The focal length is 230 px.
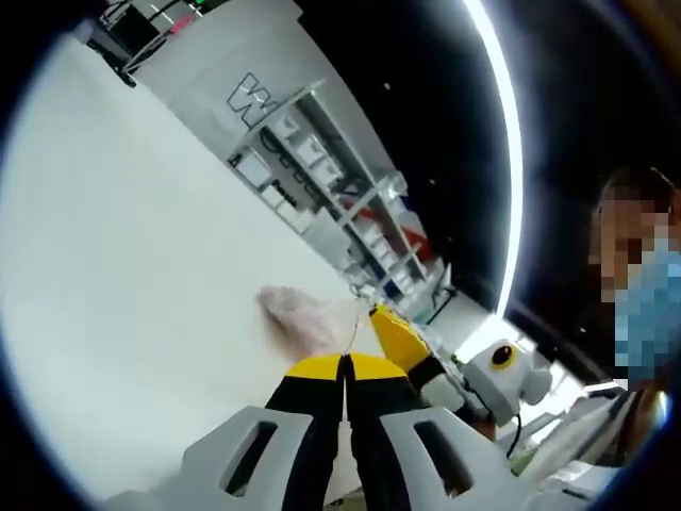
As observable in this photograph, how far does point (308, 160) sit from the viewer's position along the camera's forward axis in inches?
88.06

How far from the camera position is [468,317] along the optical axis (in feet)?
14.129

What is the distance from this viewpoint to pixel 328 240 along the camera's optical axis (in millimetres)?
1632

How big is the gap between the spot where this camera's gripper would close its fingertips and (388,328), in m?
0.046

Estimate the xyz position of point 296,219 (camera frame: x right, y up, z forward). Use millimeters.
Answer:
(-581, 440, 2712)

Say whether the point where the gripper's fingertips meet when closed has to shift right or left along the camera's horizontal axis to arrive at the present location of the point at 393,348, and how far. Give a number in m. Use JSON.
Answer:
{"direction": "right", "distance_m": 0.038}

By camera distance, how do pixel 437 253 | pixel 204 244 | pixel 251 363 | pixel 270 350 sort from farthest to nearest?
pixel 437 253
pixel 204 244
pixel 270 350
pixel 251 363

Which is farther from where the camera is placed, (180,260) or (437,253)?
(437,253)

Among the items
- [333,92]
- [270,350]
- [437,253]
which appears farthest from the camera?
[437,253]

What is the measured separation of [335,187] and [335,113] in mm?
1133

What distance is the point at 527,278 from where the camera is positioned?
273.2 centimetres

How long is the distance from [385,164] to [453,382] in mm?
3972

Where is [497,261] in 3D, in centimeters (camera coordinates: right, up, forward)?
(276.9, -10.1, 340.2)

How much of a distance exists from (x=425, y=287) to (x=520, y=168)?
3988 mm

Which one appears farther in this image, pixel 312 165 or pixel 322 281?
pixel 312 165

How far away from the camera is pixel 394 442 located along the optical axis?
0.043m

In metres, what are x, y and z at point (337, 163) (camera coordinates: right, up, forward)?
(-0.085, 1.322, 3.060)

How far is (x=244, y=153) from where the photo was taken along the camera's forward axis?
220.2 cm

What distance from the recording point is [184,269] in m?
0.133

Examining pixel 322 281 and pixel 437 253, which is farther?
pixel 437 253

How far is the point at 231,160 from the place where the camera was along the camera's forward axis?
2.191 m

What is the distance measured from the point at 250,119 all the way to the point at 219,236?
2.730 m

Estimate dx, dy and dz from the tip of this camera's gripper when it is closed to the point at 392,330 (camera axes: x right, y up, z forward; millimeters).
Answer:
(37, -3, 29)

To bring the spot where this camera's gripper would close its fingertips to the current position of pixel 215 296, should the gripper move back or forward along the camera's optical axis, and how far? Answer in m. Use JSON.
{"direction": "forward", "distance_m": 0.022}

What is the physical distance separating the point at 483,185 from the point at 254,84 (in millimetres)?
3130

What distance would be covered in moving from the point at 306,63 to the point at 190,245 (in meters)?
3.184

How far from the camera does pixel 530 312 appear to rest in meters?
3.109
